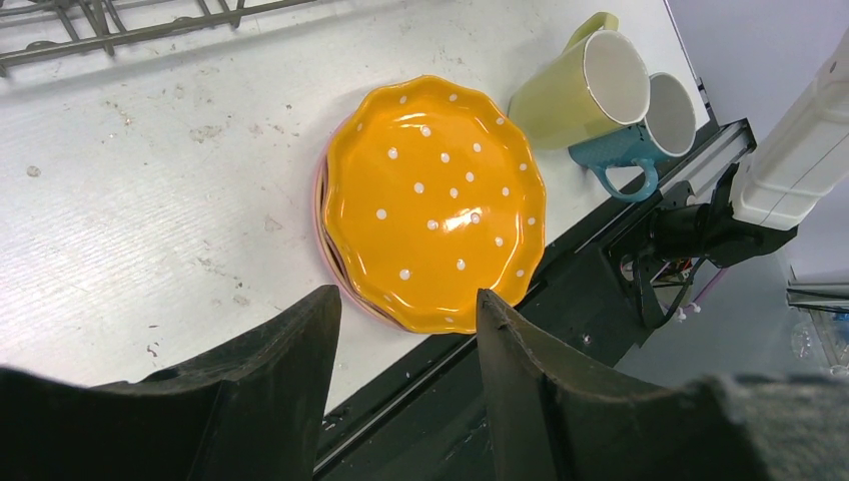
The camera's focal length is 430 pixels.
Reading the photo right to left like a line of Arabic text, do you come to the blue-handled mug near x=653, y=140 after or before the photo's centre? before
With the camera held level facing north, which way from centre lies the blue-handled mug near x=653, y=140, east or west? east
